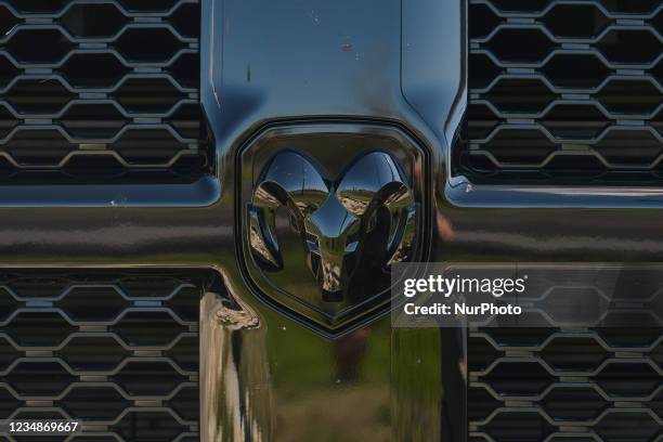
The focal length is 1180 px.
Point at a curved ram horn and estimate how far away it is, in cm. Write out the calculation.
Position in the image: (278, 193)
Edges: (256, 257), (303, 157)
Size in pixels = sqrt((303 - 256)^2 + (257 - 157)^2) = 110 px
Physical size ≈ 9.4 cm
Distance from the camera = focal length * physical size / size in pixels = 1180 * 9.4 / 110 = 100.8 cm
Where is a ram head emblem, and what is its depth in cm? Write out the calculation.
Position in the image: (334, 216)
Edges: (249, 216), (414, 218)
Size in pixels = sqrt((414 - 249)^2 + (218 - 216)^2) = 165 px
Physical size ≈ 13.9 cm
Distance from the camera = focal length * physical size / size in pixels = 1180 * 13.9 / 165 = 99.4 cm
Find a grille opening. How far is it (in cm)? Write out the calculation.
Position in the image: (148, 44)
Edges: (115, 43), (183, 46)
Size in pixels = sqrt((183 - 115)^2 + (46 - 43)^2) = 68 px
Physical size ≈ 6.1 cm
Distance from the camera = focal length * physical size / size in pixels = 1180 * 6.1 / 68 = 105.9 cm
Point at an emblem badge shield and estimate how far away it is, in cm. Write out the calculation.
Position in the image: (330, 218)
Edges: (307, 320), (352, 125)
Size in pixels = sqrt((352 - 307)^2 + (320 - 125)^2) = 200 px
Physical size ≈ 17.0 cm
Distance from the camera = focal length * physical size / size in pixels = 1180 * 17.0 / 200 = 100.3 cm
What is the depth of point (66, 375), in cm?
106.7
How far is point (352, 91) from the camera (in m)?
1.004
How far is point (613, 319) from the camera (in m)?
1.030
